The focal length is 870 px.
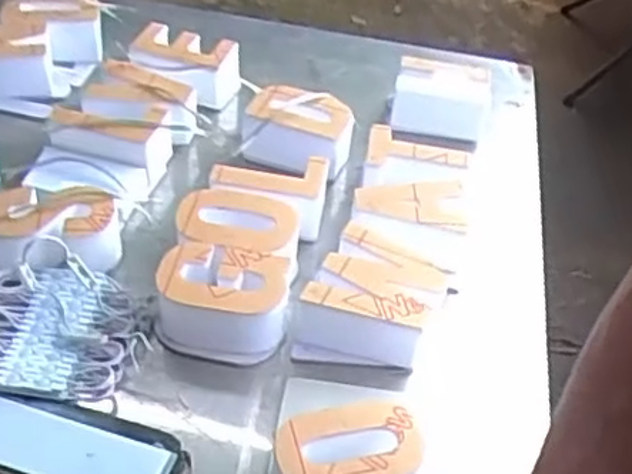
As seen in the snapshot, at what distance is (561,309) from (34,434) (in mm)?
1307

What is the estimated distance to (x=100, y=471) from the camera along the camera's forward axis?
50.9 centimetres

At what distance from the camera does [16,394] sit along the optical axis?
0.54 m

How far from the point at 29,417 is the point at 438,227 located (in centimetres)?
30.1

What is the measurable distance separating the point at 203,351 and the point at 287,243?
9.3 cm

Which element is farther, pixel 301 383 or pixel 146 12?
pixel 146 12

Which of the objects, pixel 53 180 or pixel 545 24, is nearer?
pixel 53 180

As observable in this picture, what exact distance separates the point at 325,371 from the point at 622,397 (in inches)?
9.74

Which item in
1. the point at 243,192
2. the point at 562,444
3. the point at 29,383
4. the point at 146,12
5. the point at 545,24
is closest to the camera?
the point at 562,444

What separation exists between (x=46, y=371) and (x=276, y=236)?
0.565 ft

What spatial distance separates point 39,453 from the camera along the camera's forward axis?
514 mm

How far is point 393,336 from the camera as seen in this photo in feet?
1.93

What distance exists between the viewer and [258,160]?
713 millimetres

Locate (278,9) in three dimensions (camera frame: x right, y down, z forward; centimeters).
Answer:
(-10.0, -61.9, 239.1)

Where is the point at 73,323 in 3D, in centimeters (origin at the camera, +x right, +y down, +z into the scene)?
(-15.8, 5.6, 57.9)

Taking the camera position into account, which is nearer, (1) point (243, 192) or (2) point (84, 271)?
(2) point (84, 271)

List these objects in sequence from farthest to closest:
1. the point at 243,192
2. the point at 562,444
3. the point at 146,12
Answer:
the point at 146,12 → the point at 243,192 → the point at 562,444

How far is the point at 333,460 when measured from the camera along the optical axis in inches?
19.16

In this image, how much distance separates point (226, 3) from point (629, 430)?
6.940 feet

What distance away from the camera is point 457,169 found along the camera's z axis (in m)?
0.68

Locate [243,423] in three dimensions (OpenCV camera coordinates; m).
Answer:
(-0.046, 0.118, 0.557)

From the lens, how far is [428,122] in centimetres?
75.8

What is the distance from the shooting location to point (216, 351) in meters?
0.58
